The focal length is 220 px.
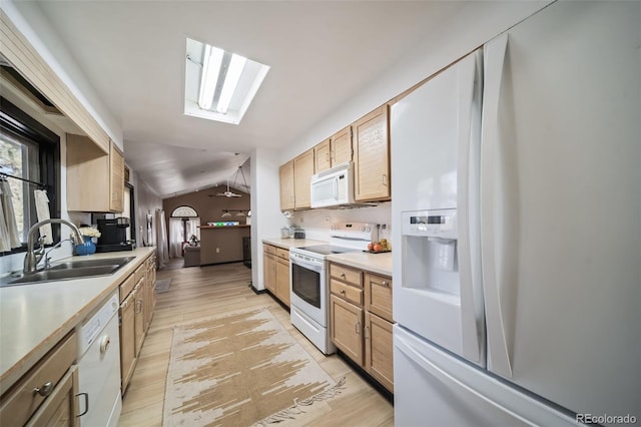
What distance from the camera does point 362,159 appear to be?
206 cm

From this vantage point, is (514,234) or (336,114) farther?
(336,114)

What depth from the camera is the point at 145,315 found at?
2240 millimetres

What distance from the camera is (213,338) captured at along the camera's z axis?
7.60ft

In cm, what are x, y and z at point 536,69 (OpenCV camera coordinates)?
(62, -41, 63)

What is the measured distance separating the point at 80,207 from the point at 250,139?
6.67 feet

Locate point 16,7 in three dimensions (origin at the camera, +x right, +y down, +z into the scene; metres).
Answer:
(-1.46, -0.99, 1.06)

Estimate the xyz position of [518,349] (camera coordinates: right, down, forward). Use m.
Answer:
(0.59, 0.41, 0.66)

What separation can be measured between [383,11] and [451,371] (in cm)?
185

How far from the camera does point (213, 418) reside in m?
1.38

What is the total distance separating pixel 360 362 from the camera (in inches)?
63.8

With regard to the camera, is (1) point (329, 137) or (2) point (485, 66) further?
(1) point (329, 137)

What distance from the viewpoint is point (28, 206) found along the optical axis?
5.23 ft

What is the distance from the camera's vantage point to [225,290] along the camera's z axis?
154 inches

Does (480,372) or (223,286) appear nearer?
(480,372)

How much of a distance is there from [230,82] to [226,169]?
190 inches

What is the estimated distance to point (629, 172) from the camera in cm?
49

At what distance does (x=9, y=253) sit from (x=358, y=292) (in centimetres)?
224

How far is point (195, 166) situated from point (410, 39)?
537 cm

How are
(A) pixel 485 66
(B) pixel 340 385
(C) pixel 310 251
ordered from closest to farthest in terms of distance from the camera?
(A) pixel 485 66
(B) pixel 340 385
(C) pixel 310 251

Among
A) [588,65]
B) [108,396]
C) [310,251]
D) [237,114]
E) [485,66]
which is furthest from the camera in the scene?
[237,114]

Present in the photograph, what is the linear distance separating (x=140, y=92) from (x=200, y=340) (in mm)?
2484

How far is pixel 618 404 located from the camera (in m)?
0.51
